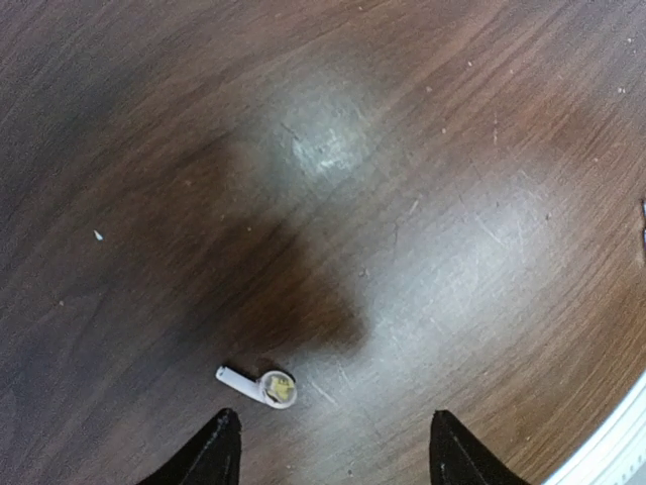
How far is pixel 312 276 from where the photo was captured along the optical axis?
0.129 meters

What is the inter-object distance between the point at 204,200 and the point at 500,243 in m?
0.123

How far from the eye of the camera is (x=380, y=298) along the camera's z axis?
0.133 meters

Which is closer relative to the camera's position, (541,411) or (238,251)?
(238,251)

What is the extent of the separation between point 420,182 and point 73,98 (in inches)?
6.00

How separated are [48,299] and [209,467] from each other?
0.113 metres

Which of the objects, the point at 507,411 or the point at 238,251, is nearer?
the point at 238,251

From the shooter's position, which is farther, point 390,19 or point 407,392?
point 407,392

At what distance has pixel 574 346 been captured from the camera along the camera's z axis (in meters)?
0.152

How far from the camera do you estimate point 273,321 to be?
0.130 m

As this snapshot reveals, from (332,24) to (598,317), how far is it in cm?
20.3

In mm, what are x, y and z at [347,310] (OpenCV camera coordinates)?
(6, 23, 132)

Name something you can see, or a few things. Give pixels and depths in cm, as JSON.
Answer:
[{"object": "dark wooden table", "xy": [424, 202], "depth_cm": 13.0}]

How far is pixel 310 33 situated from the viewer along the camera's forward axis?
0.116m

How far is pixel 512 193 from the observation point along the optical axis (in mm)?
135

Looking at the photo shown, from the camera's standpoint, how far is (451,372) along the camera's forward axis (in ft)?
0.467

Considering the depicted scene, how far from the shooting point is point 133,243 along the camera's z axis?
0.119 meters

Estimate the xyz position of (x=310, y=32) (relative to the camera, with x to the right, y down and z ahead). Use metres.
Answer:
(-0.008, -0.087, 0.116)
